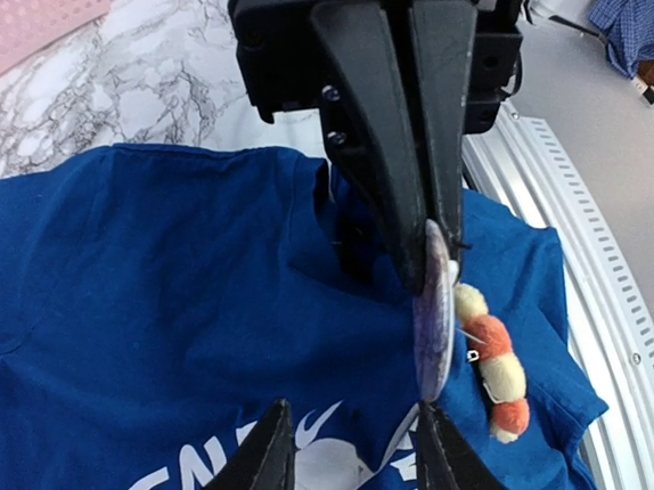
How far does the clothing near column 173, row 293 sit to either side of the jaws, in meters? left: 0.10 meters
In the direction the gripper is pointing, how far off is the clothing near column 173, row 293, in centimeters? roughly 10 centimeters
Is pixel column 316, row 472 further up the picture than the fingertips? no
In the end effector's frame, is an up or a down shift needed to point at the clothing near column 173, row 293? down
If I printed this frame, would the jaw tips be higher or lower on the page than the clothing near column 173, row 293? lower
